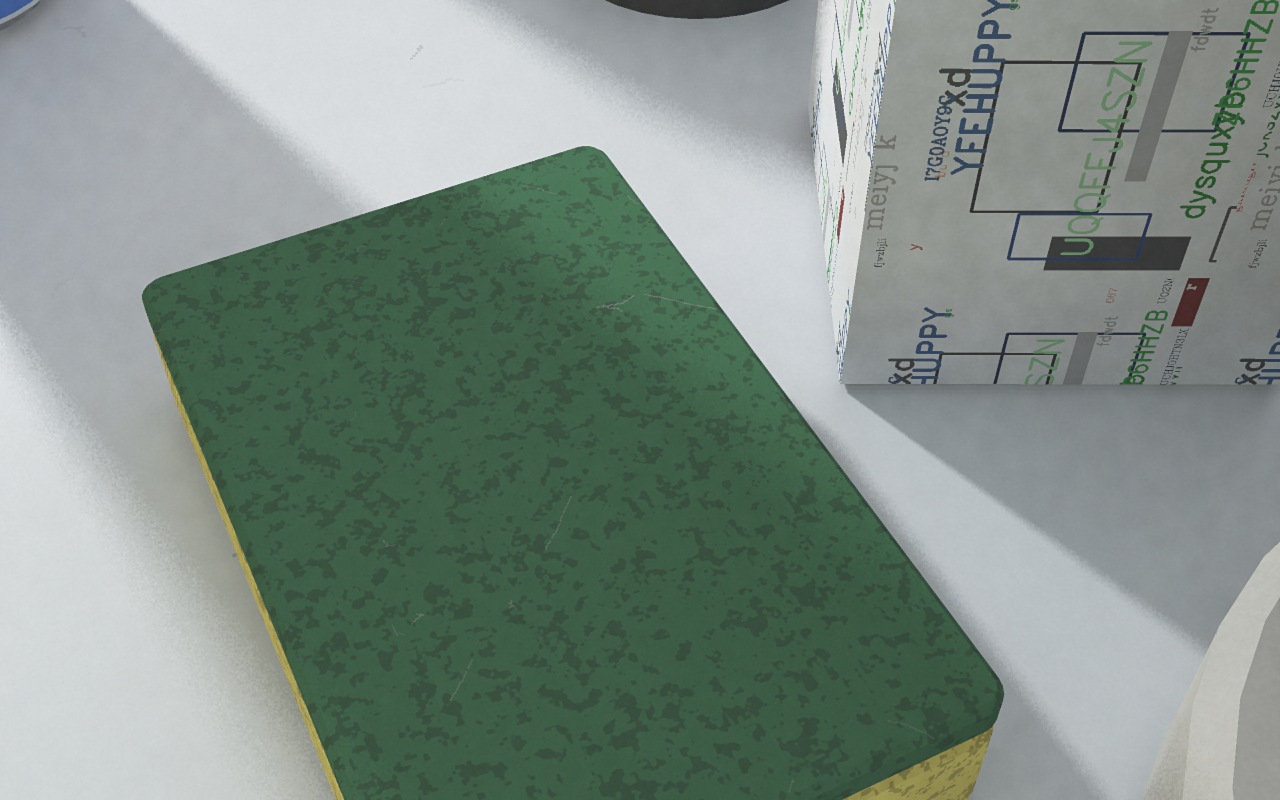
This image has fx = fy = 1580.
Which is more close to camera, pixel x=561, y=550 or pixel x=326, y=172?
=> Pixel x=561, y=550, it seems.
Find the distance between pixel x=1011, y=305 and the camera.
=> I'd estimate 23.4 cm.
Identify the one closer to the camera: the sponge located at x=553, y=516 or pixel x=592, y=108.
=> It looks like the sponge located at x=553, y=516 is nearer.
Is pixel x=547, y=179 more than 15 cm from where the picture was taken? True or false?
=> True
Measure how far pixel x=1011, y=305 and the sponge located at x=553, y=516 are from each other.
=> Just about 8.0 cm.
What is the Euclidean distance between pixel x=561, y=550 and pixel x=763, y=576?
=> Around 2.5 cm.
Please tell me the depth of pixel x=1177, y=728 as seen from the camera.
=> The depth is 18.3 cm.
